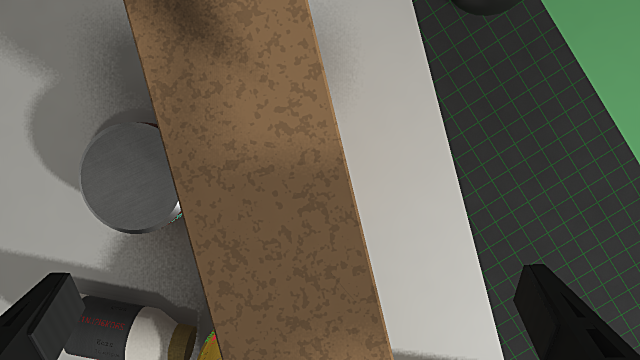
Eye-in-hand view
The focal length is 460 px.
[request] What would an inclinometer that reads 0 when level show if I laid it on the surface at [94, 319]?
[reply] 42°
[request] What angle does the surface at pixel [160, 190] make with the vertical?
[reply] 90°
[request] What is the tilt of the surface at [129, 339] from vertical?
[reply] 72°
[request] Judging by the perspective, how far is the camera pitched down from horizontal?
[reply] 84°
